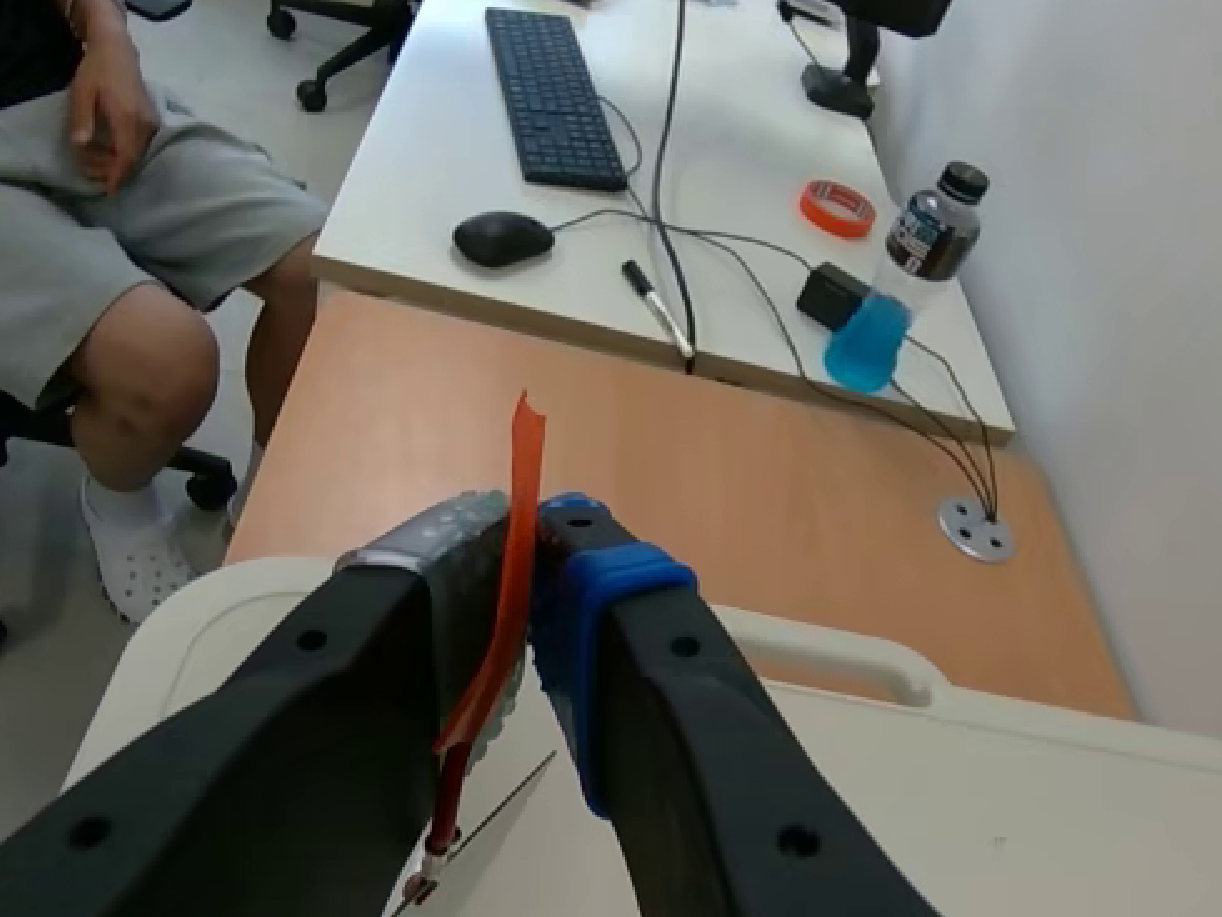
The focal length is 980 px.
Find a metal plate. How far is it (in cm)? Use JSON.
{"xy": [975, 535], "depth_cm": 85.2}
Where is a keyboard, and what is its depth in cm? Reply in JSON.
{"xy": [553, 111], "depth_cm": 110.0}
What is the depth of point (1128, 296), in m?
0.867
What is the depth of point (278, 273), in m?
0.992
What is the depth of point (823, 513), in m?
0.818
